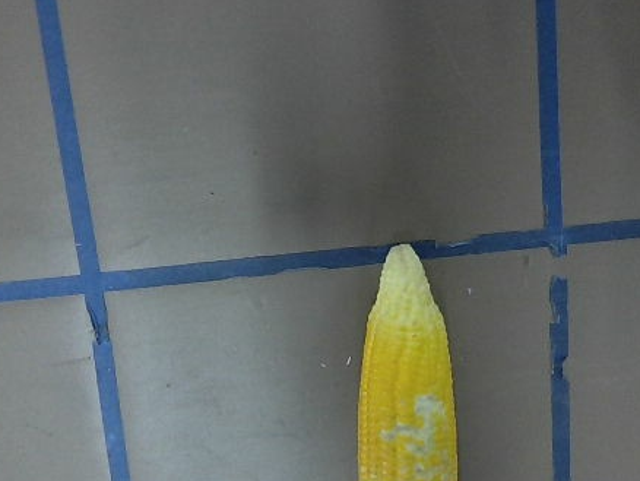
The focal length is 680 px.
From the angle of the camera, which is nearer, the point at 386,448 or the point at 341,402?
the point at 386,448

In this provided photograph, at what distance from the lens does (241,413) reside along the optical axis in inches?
14.13

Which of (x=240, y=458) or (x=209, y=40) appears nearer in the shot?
(x=209, y=40)

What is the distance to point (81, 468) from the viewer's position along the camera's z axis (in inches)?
14.07

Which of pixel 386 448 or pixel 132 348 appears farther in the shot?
pixel 132 348

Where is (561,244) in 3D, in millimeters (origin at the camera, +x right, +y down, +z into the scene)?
(126, 2, 356)

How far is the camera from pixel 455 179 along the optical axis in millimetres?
348

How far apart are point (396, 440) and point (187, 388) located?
0.113 m

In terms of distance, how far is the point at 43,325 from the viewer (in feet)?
1.132

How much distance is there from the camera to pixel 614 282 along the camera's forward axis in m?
0.361

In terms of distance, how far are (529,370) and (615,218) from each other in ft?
0.301

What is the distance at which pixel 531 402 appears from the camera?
1.210 feet

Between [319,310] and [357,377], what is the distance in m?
0.043

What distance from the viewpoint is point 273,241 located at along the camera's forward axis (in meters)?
0.347

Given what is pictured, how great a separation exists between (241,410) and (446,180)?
0.161 m

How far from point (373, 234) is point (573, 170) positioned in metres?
0.108

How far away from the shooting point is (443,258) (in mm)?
354

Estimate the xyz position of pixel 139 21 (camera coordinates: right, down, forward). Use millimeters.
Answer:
(-86, -105, 327)

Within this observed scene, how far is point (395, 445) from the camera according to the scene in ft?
1.049

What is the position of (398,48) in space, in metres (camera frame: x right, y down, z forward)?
(0.038, -0.094, 0.337)

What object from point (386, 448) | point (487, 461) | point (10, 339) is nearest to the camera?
point (386, 448)

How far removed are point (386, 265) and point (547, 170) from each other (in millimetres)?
99

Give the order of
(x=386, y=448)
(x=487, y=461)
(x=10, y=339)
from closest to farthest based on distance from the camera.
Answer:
(x=386, y=448) → (x=10, y=339) → (x=487, y=461)
